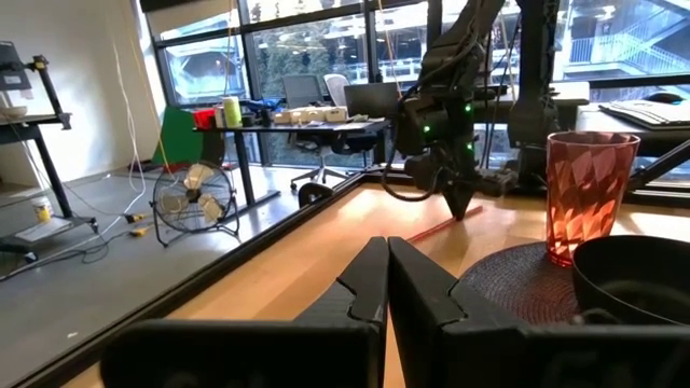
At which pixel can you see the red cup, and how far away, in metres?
(584, 194), 0.413 metres

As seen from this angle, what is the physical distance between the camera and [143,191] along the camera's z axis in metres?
4.214

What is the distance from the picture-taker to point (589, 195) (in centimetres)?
41.2

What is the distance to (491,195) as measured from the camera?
715 millimetres

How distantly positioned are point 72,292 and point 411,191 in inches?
95.77

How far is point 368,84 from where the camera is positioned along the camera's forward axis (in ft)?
8.026

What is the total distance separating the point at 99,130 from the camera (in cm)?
479.2

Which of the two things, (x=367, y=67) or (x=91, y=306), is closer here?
(x=91, y=306)

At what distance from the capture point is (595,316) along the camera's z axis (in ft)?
1.066

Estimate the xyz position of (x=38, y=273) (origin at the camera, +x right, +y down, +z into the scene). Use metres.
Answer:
(-2.215, 0.543, 2.470)

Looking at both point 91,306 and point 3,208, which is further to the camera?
point 3,208

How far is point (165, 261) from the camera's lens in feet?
8.243

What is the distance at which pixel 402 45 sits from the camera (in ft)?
11.011

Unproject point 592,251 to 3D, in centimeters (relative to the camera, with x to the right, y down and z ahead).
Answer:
(27.3, 6.1, 38.7)

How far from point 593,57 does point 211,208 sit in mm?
3343

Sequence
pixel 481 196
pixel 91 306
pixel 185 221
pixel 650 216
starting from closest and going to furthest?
pixel 650 216 < pixel 481 196 < pixel 91 306 < pixel 185 221

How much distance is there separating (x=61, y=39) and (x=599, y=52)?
19.229 feet

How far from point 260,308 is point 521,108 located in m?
0.557
